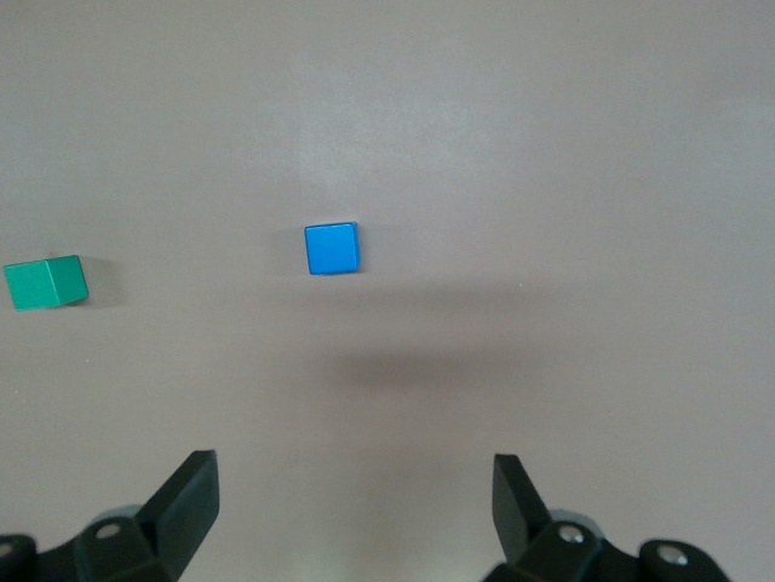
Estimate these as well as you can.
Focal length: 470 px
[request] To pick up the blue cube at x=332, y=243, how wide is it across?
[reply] Looks like 5.4 centimetres.
